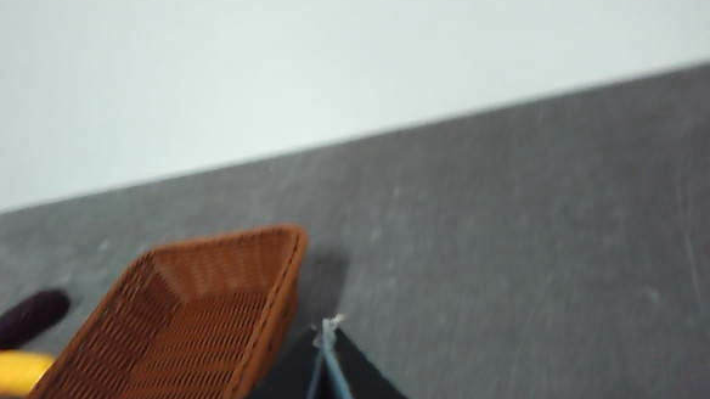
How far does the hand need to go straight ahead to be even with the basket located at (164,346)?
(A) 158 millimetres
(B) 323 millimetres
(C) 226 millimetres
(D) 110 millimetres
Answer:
(B) 323 millimetres
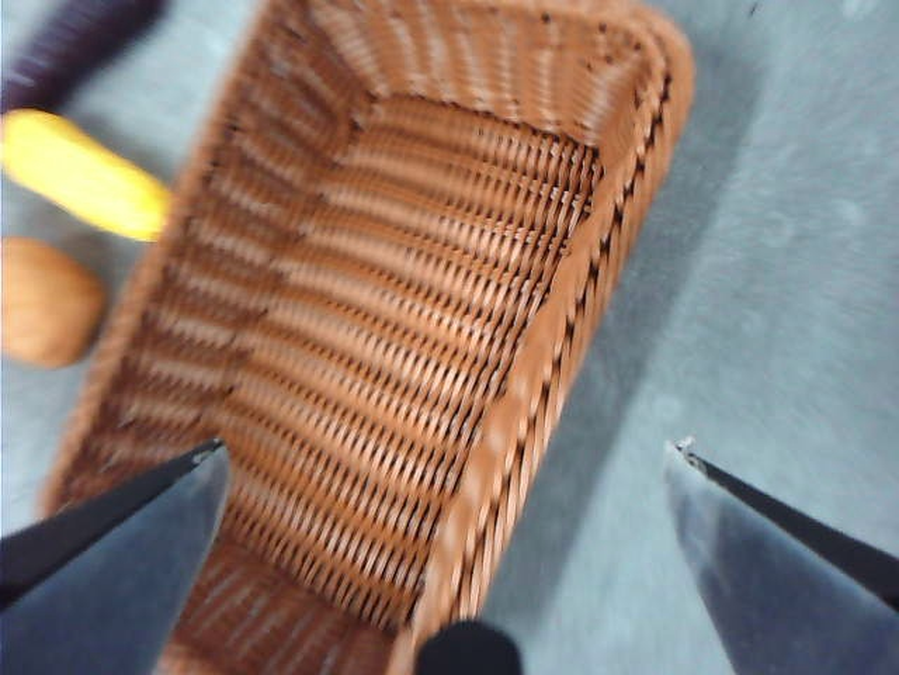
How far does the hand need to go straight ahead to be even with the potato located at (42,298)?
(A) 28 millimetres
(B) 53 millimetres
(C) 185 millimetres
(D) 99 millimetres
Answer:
(C) 185 millimetres
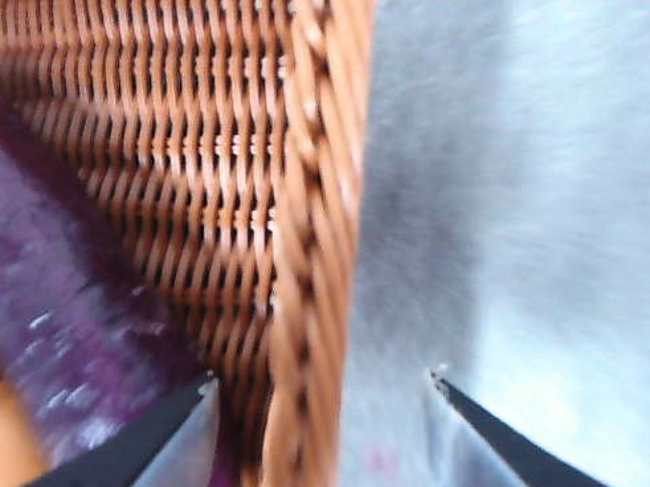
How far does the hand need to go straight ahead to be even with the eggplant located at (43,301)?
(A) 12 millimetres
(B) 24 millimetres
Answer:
(B) 24 millimetres
